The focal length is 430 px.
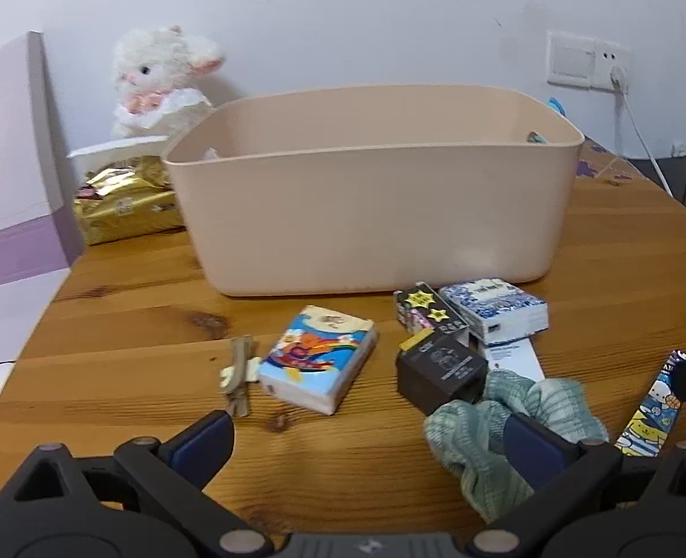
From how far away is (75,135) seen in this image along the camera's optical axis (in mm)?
588

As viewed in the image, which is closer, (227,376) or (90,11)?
(227,376)

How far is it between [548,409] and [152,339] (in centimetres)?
27.5

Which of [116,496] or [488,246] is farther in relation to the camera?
[488,246]

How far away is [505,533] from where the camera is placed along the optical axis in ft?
0.19

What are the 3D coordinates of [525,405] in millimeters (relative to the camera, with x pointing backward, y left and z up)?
(-191, -88, -61)

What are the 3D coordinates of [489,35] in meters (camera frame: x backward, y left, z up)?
(-0.562, -0.214, 0.377)

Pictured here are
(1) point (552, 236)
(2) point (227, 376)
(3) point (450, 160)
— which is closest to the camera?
(3) point (450, 160)

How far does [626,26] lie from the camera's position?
53.5 centimetres

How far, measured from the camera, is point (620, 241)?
364 mm

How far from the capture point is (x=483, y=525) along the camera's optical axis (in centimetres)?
17.4

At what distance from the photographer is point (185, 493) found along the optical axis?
0.07 metres

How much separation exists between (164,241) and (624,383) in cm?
43.6

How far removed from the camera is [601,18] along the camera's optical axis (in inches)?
20.99

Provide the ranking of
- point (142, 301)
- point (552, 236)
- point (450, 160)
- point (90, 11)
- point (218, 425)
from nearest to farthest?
point (218, 425)
point (450, 160)
point (552, 236)
point (142, 301)
point (90, 11)

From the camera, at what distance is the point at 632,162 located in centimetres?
62.8

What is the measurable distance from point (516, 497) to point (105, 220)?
18.33 inches

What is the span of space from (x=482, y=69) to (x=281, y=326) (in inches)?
20.75

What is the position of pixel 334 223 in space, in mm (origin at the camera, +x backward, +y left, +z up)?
(-275, 6, 36)

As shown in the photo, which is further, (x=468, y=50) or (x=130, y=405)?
(x=468, y=50)

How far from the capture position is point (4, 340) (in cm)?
64.2

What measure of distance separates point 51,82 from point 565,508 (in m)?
0.78

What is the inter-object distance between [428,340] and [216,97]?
0.53 meters
